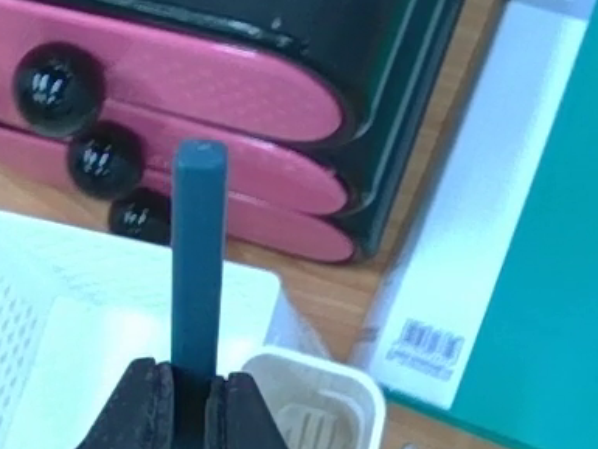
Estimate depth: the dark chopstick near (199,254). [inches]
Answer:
Around 4.7 inches
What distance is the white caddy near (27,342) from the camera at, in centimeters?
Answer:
Around 43.1 centimeters
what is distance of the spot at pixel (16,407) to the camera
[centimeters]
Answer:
Around 43.0 centimeters
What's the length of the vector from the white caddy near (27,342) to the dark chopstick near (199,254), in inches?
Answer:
Around 13.2 inches
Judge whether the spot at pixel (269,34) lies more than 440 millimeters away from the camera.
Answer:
No
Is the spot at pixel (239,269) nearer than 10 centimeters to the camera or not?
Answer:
No
